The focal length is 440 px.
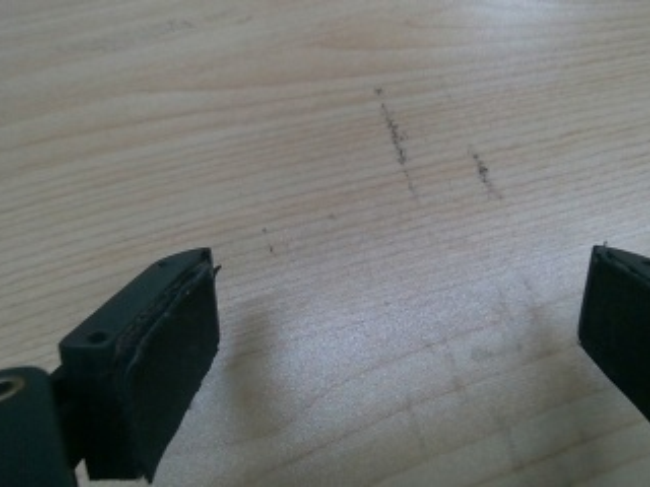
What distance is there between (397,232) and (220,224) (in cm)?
5.0

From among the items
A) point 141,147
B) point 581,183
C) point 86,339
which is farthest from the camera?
point 141,147

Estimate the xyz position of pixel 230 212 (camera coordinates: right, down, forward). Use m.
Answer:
(-0.027, -0.009, 0.129)

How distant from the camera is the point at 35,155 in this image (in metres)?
0.146

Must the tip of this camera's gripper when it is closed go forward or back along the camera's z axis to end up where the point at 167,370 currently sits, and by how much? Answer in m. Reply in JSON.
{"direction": "back", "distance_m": 0.038}

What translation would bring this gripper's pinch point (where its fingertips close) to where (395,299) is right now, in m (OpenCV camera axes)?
(0.002, 0.007, 0.001)

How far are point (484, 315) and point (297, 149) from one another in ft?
0.238

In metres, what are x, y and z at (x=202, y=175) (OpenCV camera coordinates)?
(-0.037, -0.021, 0.136)

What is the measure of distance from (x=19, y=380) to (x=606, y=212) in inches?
5.26

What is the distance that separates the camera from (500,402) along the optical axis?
10.1cm

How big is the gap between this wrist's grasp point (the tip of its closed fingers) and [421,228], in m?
0.017

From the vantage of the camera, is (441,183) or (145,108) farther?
(145,108)

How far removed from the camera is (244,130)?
0.461 feet

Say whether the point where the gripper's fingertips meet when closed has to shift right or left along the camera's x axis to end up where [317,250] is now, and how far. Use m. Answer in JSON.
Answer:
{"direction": "left", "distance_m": 0.018}

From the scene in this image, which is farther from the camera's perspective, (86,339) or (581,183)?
(581,183)

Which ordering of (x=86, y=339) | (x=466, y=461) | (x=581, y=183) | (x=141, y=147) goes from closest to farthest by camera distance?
(x=86, y=339) < (x=466, y=461) < (x=581, y=183) < (x=141, y=147)

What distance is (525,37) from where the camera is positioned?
144 millimetres

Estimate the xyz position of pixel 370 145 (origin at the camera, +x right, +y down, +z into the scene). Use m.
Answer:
(0.014, -0.030, 0.133)

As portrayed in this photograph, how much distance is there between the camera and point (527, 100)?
134 millimetres

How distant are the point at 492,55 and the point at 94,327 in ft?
0.455

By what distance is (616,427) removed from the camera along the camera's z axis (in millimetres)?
95

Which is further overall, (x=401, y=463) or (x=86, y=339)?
(x=401, y=463)

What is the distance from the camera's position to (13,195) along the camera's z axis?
140mm

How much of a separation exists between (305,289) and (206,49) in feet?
0.315

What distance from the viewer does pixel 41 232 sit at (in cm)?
13.4

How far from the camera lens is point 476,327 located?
4.26 inches

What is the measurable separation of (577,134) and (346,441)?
0.356 feet
